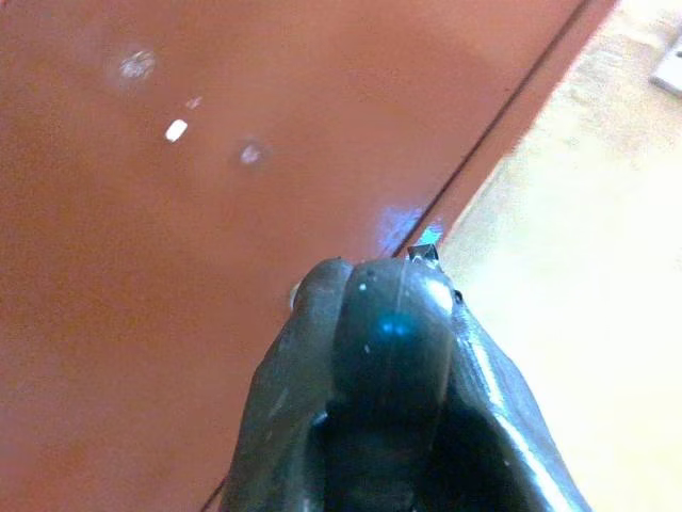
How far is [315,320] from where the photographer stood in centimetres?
6.9

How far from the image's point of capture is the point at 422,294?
2.42 inches

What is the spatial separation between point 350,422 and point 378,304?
1.6cm

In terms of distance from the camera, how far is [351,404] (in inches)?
2.24

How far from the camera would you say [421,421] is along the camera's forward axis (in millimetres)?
58

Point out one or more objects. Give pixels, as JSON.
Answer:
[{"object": "dark handle", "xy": [385, 340]}]

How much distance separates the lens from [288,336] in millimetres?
71

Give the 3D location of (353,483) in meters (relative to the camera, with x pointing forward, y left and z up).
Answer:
(0.060, -0.001, -0.032)

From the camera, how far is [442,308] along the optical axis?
0.061 metres

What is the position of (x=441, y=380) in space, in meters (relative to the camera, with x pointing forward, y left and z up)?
(0.058, -0.013, -0.017)

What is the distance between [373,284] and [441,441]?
0.024 m

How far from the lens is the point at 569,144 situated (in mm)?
534

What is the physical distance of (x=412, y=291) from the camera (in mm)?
61
